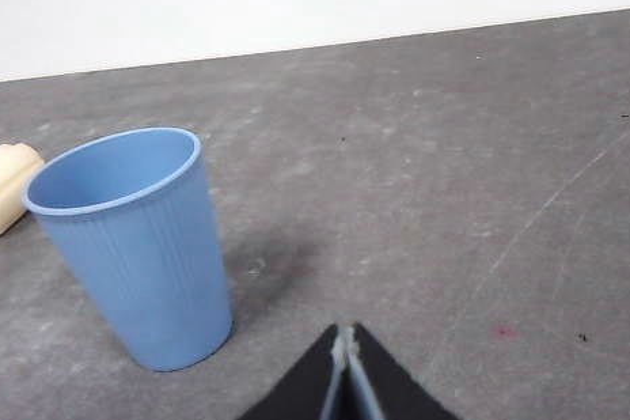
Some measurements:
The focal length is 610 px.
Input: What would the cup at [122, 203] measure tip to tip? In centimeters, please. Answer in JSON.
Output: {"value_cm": 11.9}
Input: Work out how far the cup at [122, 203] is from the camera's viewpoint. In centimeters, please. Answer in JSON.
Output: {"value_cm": 24.5}
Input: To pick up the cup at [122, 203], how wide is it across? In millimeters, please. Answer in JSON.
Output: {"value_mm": 65}
